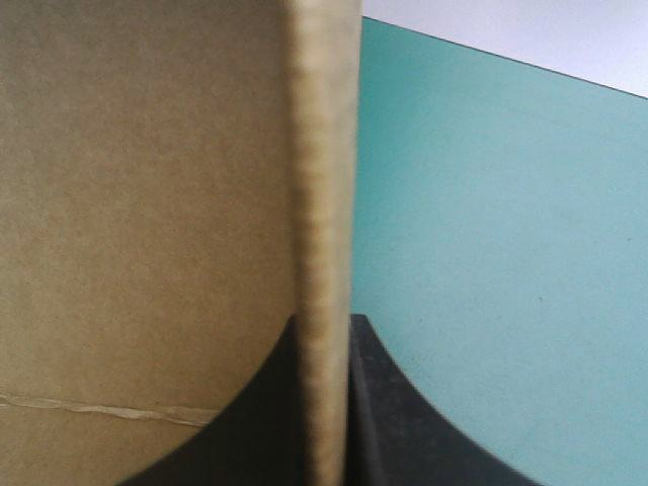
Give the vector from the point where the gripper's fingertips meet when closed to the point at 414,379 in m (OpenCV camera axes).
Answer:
(0.067, 0.088, 0.254)

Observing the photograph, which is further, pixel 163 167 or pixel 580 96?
pixel 580 96

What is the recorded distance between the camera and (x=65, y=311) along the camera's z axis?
0.196m

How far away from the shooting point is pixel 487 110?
1.505 ft

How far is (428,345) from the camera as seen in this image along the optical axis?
15.14 inches

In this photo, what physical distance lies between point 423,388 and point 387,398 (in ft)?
1.025

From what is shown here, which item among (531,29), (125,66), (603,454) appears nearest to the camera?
(125,66)

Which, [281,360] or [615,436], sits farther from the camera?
[615,436]

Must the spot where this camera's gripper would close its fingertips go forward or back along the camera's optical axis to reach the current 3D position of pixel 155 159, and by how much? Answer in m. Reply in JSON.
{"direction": "forward", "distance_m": 0.056}

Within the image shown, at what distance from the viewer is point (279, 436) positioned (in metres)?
0.071

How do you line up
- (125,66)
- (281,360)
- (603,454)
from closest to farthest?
(281,360), (125,66), (603,454)

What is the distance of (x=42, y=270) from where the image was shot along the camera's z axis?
193mm

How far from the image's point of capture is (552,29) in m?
0.479

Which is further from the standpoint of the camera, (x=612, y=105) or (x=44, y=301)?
(x=612, y=105)

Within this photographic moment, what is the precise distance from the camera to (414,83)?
0.480m

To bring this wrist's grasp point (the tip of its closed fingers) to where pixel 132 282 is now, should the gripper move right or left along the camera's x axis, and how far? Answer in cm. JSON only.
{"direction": "left", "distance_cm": 7.4}

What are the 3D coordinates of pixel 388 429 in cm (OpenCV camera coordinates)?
(0.9, 3.1, 7.3)

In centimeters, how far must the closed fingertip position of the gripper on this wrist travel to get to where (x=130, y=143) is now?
10.6

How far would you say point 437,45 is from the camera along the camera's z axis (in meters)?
0.494

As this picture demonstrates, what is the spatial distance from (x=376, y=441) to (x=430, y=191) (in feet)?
1.245

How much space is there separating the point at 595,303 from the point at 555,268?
37mm

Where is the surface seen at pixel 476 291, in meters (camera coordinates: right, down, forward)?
(0.121, 0.057, 0.396)

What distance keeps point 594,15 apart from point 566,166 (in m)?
0.165

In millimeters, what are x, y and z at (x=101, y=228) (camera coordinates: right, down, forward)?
(-82, 3, 187)

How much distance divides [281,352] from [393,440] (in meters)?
0.033

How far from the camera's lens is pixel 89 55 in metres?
0.172

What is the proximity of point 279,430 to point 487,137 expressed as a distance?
0.419m
